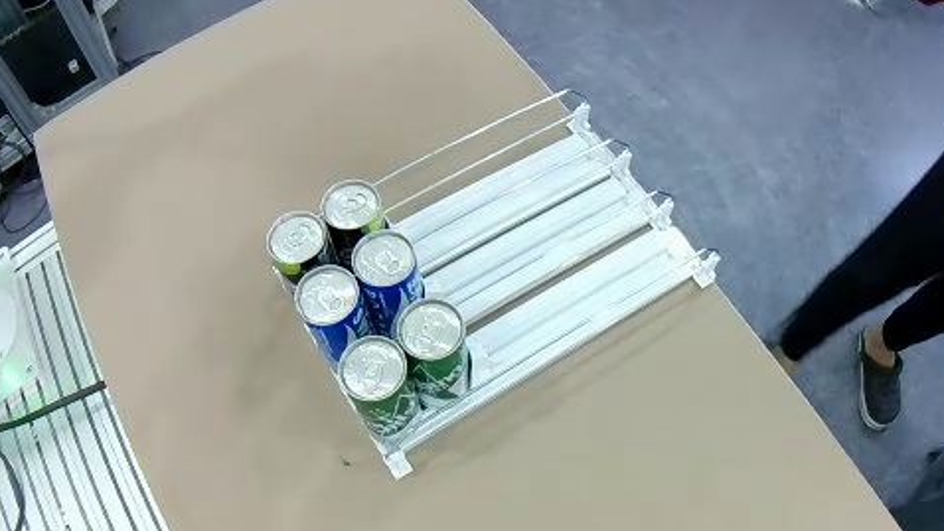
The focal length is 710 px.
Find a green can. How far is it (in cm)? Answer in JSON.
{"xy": [378, 387], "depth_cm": 51.3}
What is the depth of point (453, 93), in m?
0.788
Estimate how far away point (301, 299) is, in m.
0.533
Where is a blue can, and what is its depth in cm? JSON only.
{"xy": [384, 263], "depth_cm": 54.7}
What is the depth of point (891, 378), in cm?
162.4
